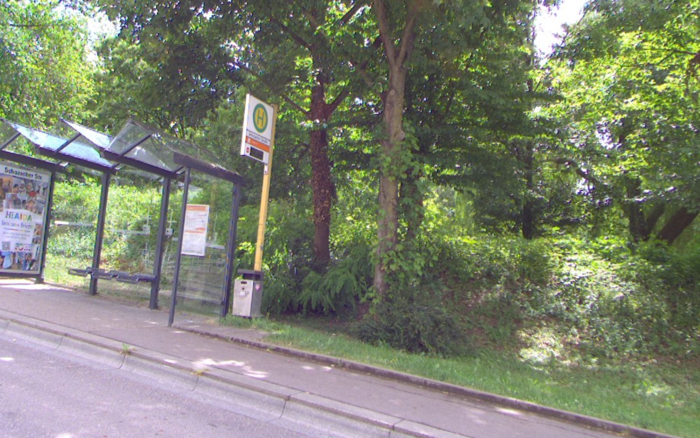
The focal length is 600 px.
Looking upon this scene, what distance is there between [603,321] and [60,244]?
14334 millimetres

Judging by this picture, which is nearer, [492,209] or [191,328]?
[191,328]

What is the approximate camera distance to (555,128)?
11814 mm

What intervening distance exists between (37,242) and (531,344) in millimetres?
9419

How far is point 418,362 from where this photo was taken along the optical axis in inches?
312

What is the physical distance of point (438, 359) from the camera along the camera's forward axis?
9.16 metres

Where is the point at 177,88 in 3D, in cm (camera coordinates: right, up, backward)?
(-377, 272, -1277)

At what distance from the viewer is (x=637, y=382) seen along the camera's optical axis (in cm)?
956

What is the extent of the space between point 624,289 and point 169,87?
10090 millimetres

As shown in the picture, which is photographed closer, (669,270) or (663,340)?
(663,340)

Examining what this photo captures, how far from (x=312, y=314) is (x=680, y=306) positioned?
22.3 feet

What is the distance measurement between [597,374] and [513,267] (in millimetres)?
4526

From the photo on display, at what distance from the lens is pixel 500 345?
10999 mm

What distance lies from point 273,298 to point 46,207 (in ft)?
16.0

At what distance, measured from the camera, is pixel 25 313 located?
299 inches

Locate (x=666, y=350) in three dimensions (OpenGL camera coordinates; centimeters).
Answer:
(514, -209, -1067)

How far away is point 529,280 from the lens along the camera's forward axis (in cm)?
1352

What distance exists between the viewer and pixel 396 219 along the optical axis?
9796 mm

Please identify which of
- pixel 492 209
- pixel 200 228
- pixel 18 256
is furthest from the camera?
pixel 492 209

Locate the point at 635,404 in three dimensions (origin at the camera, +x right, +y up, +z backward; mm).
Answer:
(3455, -2200, -7887)

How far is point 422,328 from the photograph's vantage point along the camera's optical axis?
9.33 metres

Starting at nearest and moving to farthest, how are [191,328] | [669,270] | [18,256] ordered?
[191,328] < [18,256] < [669,270]
